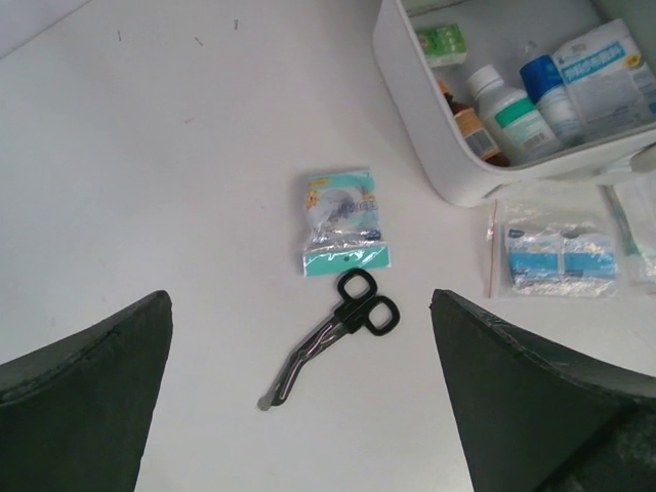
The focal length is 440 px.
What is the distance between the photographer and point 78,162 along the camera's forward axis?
405 millimetres

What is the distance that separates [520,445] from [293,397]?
0.300 m

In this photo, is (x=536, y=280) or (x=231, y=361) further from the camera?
(x=536, y=280)

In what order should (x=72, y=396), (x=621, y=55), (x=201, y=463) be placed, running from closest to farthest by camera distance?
(x=72, y=396) → (x=201, y=463) → (x=621, y=55)

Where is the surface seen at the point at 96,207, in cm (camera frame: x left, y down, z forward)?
(21.3, -3.5, 39.7)

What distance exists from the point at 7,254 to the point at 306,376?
0.947 ft

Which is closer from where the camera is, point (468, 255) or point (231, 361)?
point (231, 361)

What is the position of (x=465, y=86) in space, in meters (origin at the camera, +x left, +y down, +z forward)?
(-0.134, -0.155, 0.437)

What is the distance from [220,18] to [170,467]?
16.82 inches

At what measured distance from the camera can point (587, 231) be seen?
418 millimetres

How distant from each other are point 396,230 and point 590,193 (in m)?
0.191

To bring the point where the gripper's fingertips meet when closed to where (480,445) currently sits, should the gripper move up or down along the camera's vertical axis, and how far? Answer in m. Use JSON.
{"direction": "down", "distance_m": 0.031}

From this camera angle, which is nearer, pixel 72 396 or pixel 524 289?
pixel 72 396

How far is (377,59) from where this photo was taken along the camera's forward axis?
44.4 centimetres

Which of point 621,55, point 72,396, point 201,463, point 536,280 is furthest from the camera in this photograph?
point 621,55

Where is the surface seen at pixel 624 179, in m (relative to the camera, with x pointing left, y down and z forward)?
(-0.281, -0.063, 0.430)

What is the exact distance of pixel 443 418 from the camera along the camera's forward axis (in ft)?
1.227

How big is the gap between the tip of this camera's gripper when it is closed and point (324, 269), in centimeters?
24.1

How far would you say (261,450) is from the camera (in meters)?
0.358

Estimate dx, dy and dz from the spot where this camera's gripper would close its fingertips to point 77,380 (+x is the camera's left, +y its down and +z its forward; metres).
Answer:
(0.041, 0.008, -0.064)

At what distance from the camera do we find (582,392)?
7.1 cm

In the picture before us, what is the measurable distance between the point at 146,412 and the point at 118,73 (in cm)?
40.9

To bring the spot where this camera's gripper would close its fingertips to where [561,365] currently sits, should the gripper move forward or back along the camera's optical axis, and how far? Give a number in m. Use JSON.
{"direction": "back", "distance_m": 0.064}

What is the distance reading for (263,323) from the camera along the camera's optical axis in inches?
15.06

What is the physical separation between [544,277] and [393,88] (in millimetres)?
224

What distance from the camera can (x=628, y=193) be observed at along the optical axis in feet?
1.409

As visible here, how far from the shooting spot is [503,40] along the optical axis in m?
0.454
